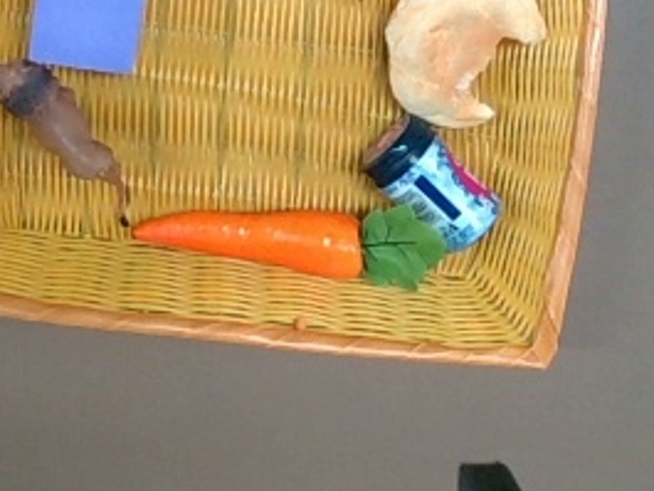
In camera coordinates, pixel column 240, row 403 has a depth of 25.0 inches.
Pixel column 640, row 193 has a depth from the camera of 24.7 inches.
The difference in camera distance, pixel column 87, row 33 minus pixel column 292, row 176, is -3.7 inches.
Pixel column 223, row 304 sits 22.4 inches from the camera.
